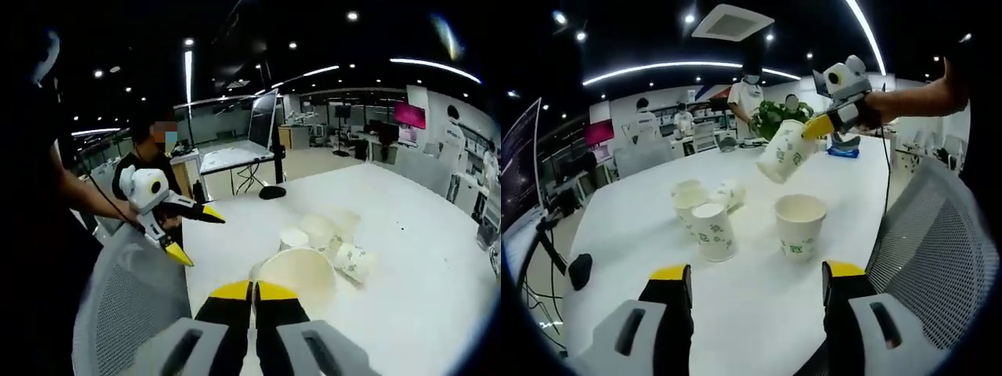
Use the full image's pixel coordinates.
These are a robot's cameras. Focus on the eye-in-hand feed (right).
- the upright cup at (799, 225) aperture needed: 5.7 cm
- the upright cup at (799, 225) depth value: 19.3 cm
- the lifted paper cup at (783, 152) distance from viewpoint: 22.4 cm
